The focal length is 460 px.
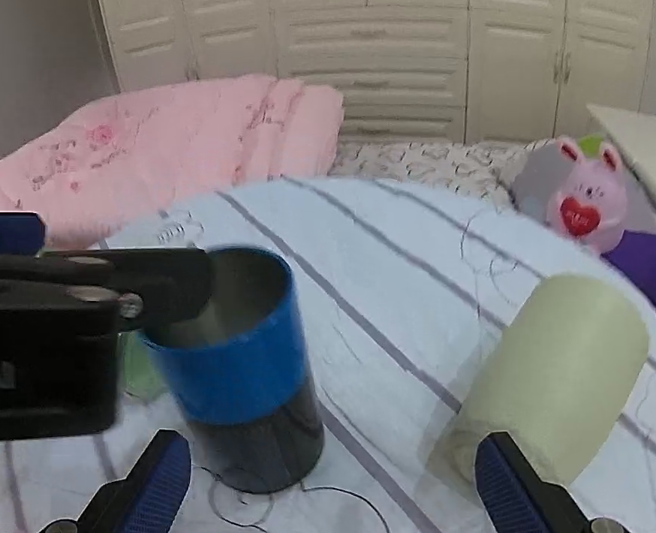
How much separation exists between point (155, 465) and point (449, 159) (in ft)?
4.756

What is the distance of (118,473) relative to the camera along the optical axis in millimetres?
222

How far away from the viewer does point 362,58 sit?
69.38 inches

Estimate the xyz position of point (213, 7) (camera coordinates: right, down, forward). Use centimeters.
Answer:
(-47.7, -111.0, 170.5)

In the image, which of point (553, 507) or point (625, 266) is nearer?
point (553, 507)

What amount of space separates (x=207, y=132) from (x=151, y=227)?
74.0 cm

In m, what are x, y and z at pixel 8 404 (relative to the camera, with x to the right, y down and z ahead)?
(-0.041, 0.016, 0.047)

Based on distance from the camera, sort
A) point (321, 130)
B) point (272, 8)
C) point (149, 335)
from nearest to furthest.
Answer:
point (149, 335), point (321, 130), point (272, 8)

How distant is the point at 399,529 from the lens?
18.9 centimetres

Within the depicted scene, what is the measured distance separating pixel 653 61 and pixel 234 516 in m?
2.075

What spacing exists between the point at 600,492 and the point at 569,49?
1.888 m

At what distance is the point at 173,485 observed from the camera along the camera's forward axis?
0.320 feet

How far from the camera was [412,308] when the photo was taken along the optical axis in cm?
30.7

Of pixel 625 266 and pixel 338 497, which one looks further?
pixel 625 266

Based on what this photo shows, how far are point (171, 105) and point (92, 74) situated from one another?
2368 mm

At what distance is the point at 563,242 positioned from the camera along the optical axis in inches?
13.84

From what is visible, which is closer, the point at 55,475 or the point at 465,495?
the point at 465,495

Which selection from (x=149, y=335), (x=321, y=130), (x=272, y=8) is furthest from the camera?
(x=272, y=8)

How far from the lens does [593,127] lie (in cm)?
133.2

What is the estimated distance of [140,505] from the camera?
0.079 meters

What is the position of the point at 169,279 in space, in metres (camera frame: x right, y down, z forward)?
(-0.035, 0.002, 0.099)

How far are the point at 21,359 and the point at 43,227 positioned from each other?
14.6 centimetres

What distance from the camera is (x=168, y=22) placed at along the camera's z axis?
1762 mm
